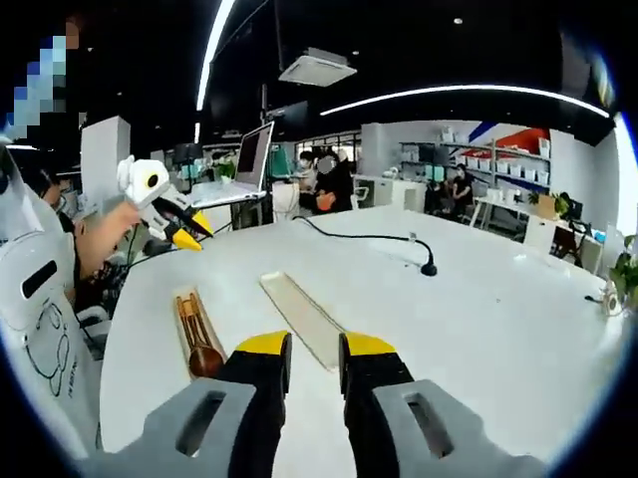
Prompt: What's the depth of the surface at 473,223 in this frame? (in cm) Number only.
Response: 221.4

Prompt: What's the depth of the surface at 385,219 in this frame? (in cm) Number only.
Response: 82.6

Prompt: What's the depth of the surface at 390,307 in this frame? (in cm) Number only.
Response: 30.2

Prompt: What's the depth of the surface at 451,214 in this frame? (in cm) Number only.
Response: 345.6

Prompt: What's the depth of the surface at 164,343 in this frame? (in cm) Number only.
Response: 20.1

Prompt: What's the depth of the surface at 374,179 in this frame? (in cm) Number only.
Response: 335.7

